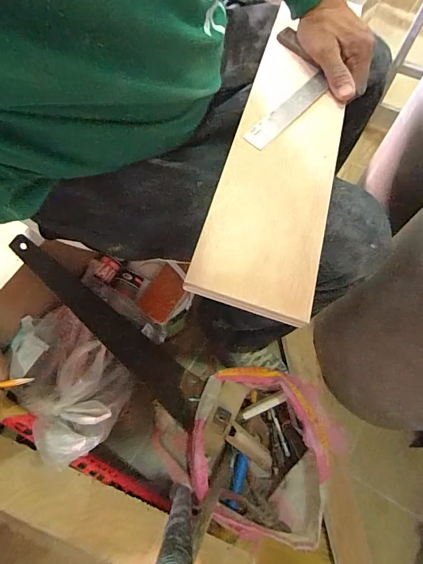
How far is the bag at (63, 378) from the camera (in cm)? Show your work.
Endpoints: (26, 316), (83, 456)
Actual size ≈ 23.6 cm
Size in the image = √((83 − 26)² + (456 − 316)²) = 151 px
Focal length ≈ 360 px
Depth = focal length × actual size ÷ size in the image = 360 × 23.6 ÷ 151 = 56.3 cm
